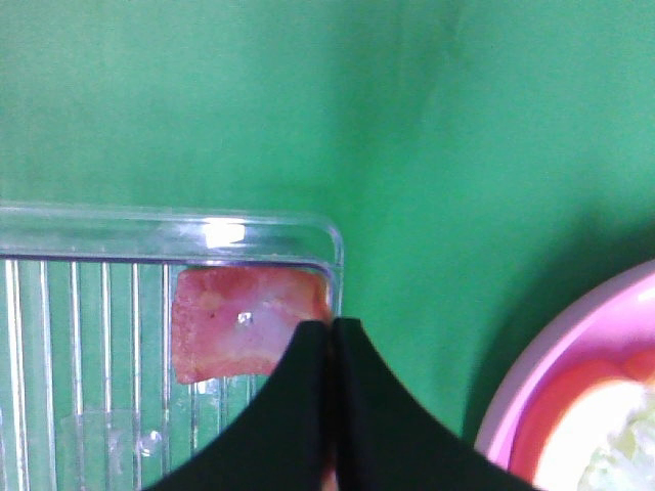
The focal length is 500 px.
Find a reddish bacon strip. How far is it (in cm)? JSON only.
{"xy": [230, 322], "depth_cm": 18.9}
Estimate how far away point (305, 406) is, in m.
0.080
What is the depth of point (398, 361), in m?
0.202
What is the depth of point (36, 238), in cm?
18.5
